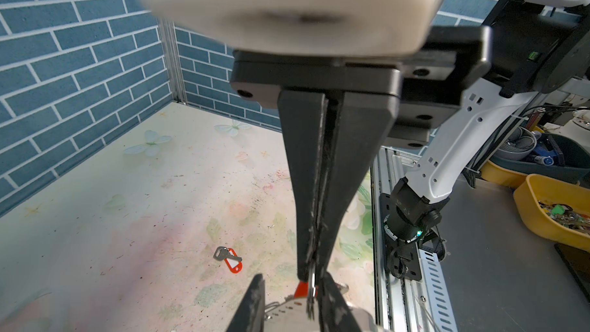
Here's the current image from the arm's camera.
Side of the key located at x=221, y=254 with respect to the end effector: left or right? left
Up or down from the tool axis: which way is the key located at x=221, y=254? down
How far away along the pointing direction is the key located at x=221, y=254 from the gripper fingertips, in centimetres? 23.4
